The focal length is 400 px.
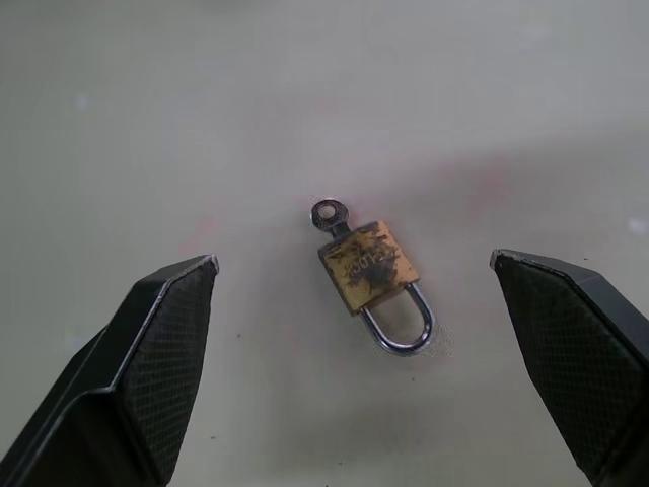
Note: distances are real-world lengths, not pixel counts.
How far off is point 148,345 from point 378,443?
0.219 ft

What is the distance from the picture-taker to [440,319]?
0.11 m

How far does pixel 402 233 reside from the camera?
12.6 cm

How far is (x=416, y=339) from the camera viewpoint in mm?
112

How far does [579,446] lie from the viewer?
0.224 ft

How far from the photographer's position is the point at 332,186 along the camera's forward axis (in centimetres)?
13.5

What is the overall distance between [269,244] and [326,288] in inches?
0.90

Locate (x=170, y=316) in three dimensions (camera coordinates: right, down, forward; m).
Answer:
(-0.027, 0.013, 0.072)

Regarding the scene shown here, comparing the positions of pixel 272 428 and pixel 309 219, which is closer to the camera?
pixel 272 428

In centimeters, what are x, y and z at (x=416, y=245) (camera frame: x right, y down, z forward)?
(3.0, 0.0, 12.4)

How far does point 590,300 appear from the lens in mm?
67

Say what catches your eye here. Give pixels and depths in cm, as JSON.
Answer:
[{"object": "brass padlock", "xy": [371, 267], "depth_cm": 11.8}]

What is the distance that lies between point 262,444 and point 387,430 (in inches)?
1.27

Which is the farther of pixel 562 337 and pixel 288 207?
pixel 288 207

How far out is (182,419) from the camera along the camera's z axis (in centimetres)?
7.4

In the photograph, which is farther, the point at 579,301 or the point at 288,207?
the point at 288,207

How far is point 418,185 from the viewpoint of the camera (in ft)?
0.44
